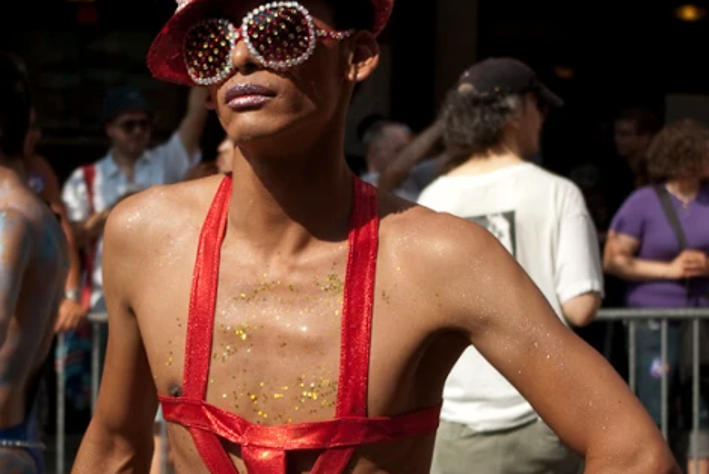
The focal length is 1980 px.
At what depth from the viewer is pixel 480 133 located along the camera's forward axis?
6.02m

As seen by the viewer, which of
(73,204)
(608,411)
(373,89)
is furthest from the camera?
(373,89)

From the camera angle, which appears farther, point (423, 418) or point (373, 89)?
point (373, 89)

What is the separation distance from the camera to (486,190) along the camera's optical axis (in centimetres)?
596

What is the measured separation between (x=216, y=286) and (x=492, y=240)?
44cm

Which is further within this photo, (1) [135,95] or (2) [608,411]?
(1) [135,95]

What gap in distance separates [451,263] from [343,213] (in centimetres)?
22

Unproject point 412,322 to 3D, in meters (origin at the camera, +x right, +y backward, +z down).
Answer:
(0.09, -3.04, 0.13)

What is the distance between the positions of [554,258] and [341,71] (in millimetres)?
2906

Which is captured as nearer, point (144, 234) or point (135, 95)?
point (144, 234)

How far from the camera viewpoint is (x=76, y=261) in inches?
362

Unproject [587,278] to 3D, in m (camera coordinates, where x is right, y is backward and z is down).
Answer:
(0.69, -5.88, 0.12)

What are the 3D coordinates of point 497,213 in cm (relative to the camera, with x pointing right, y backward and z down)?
(42, -592, -7)

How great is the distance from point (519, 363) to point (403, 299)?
21 centimetres

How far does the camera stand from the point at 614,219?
9.71m

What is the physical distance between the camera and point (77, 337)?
29.3ft

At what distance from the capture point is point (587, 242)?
5922 mm

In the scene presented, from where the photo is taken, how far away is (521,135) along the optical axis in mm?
6056

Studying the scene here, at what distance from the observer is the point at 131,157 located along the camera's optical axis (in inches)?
381

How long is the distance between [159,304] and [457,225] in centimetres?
50

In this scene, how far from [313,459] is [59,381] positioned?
5.86 metres

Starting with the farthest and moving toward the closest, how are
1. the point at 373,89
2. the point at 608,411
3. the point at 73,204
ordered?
the point at 373,89 > the point at 73,204 > the point at 608,411

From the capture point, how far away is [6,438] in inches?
199
